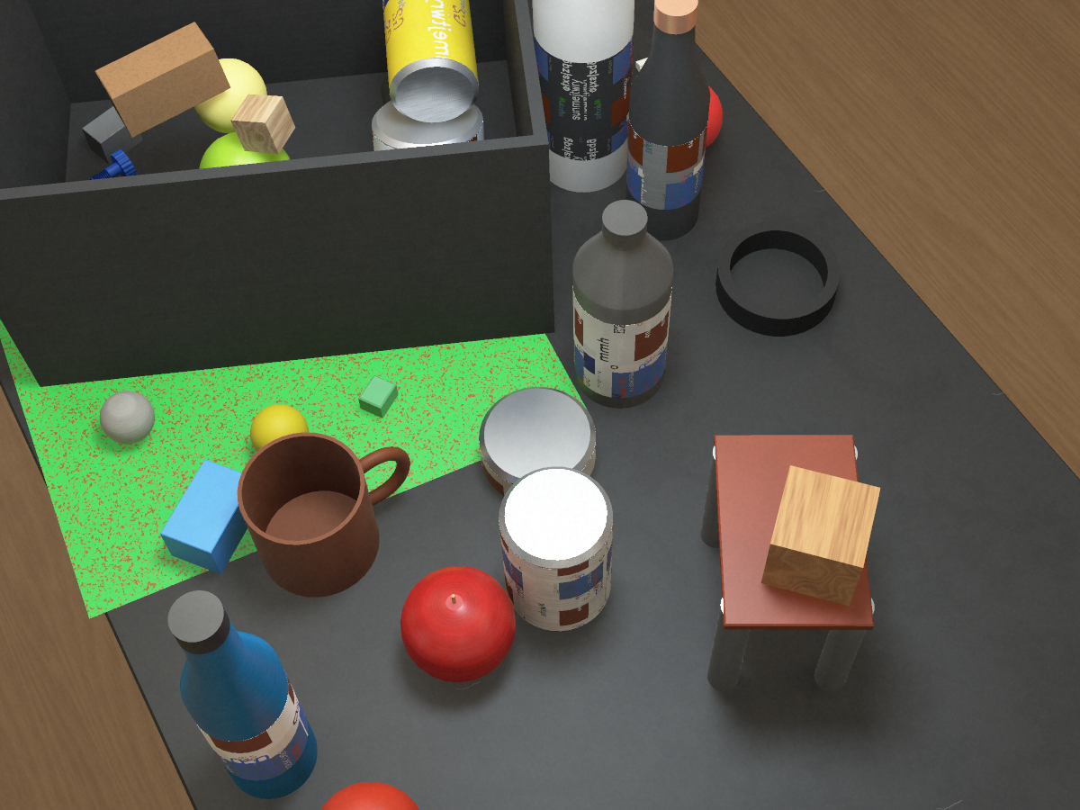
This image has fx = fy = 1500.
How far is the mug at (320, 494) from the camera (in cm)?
106.2
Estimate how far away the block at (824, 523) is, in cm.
93.0
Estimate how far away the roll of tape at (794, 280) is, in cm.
116.3
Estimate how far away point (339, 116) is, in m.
1.291
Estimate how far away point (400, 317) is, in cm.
113.2
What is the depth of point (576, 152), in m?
1.202
